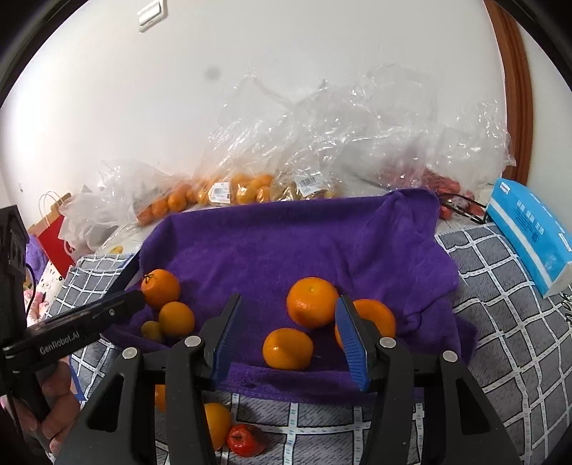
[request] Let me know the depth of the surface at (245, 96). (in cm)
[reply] 28.3
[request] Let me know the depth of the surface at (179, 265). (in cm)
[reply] 25.5
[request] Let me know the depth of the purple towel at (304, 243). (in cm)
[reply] 25.0
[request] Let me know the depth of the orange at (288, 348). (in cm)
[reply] 12.6
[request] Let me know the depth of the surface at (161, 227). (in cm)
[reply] 28.5
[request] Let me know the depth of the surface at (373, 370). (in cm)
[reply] 6.4
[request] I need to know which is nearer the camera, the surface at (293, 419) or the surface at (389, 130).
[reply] surface at (293, 419)
